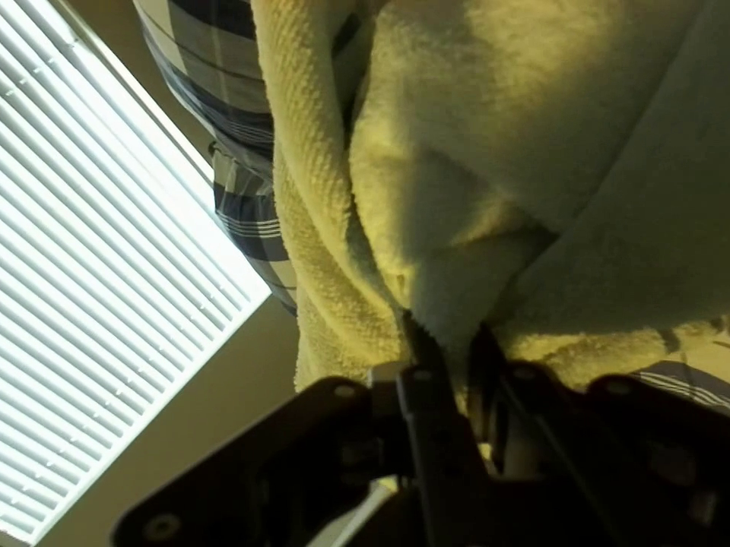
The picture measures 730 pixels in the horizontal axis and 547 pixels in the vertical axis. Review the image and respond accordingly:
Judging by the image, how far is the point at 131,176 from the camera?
5.027 ft

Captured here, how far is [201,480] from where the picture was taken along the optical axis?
3.59 inches

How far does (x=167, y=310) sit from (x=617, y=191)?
1.70 m

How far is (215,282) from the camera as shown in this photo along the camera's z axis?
5.853ft

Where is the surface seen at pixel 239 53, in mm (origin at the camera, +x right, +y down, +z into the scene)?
(-171, -300, 758)

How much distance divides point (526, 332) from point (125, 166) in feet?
5.14

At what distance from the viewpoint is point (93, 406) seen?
1.61 metres

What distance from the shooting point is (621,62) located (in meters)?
0.13

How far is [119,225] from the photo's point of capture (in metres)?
1.54

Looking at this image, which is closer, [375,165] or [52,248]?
[375,165]

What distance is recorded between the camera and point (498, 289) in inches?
5.72

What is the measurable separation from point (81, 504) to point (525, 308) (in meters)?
1.91

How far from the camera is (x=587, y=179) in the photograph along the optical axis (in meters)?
0.14

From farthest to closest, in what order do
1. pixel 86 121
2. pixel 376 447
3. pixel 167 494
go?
pixel 86 121
pixel 376 447
pixel 167 494

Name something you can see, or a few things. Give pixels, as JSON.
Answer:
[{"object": "towel", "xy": [343, 267]}]

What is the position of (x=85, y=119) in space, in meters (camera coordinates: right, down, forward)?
(-0.723, -0.398, 1.422)

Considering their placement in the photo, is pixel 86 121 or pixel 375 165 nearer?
pixel 375 165

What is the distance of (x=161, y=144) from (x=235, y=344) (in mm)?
701
